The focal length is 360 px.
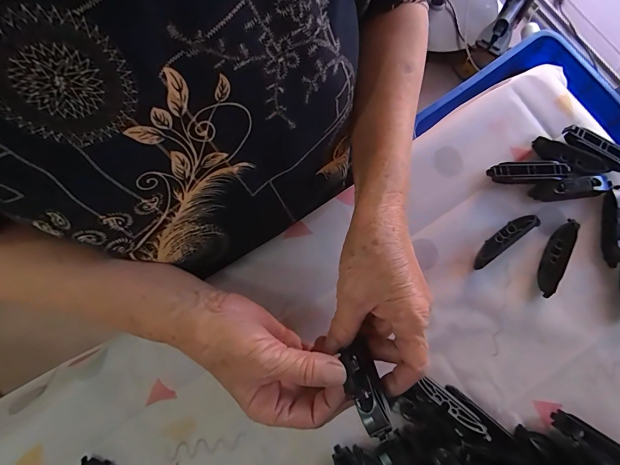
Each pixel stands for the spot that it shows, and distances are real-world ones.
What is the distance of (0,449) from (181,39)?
38.5 centimetres

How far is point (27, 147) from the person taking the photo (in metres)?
0.203

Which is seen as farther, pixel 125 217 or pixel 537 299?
pixel 537 299

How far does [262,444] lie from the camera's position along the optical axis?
0.327 meters

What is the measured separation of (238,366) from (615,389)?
0.346 meters

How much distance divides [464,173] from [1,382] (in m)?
1.125

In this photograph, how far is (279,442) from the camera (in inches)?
12.77

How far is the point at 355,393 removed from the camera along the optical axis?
0.794ft

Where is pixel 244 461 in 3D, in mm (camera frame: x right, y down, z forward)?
(-56, 202, 326)

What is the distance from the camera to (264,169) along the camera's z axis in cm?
27.8

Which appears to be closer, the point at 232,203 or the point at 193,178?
the point at 193,178

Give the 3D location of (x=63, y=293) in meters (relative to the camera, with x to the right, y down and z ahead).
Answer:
(-0.182, 0.046, 0.295)

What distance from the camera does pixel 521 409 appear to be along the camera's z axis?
0.312 m

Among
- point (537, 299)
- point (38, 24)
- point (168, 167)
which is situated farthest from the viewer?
point (537, 299)

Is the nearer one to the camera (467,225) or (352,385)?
(352,385)

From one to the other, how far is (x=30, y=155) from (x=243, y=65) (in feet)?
0.394

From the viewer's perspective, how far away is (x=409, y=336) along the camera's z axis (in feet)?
0.800

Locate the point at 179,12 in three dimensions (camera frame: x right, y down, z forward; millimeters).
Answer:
(-58, -100, 173)

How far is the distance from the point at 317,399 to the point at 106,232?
7.35 inches

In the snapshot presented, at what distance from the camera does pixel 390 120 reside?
0.917 feet

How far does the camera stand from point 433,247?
0.347 m

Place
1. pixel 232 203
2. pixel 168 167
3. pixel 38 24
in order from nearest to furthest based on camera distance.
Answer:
pixel 38 24 < pixel 168 167 < pixel 232 203

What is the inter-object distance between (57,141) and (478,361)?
35.7cm
